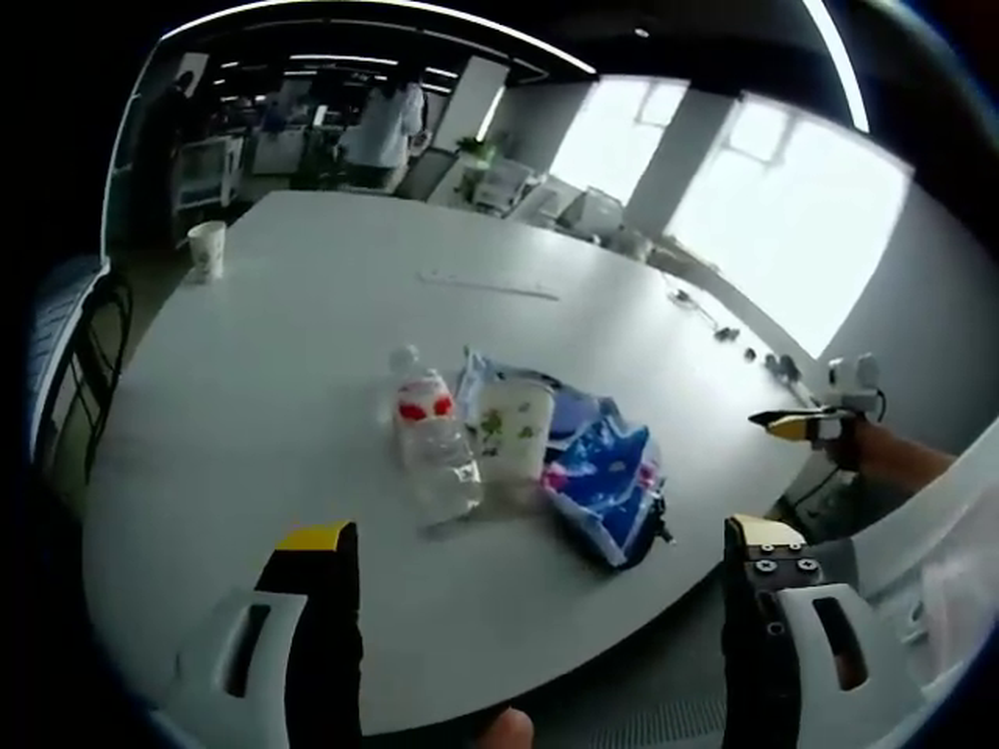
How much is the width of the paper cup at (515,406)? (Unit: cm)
The span of the paper cup at (515,406) from edge to edge is 6.0 cm.
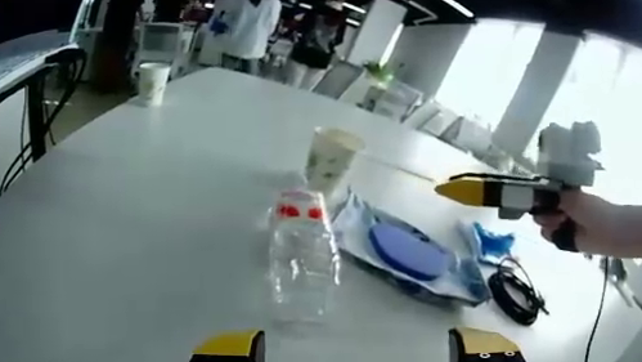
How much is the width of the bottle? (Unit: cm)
The span of the bottle from edge to edge is 5.8 cm.
